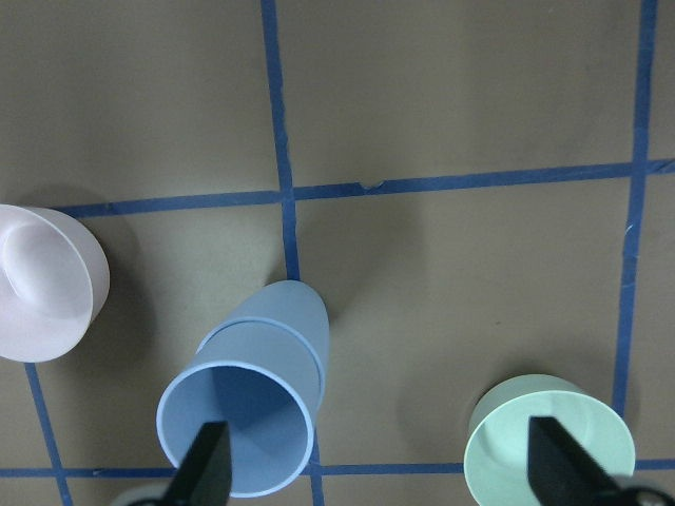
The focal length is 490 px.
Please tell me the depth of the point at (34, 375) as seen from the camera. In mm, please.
419 mm

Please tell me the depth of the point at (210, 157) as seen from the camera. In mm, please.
355 mm

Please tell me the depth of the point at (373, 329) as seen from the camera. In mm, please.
380 mm

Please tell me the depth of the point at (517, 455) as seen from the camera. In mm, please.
396 mm

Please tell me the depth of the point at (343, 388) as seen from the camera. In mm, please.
397 mm

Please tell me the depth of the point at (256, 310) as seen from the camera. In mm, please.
287 mm

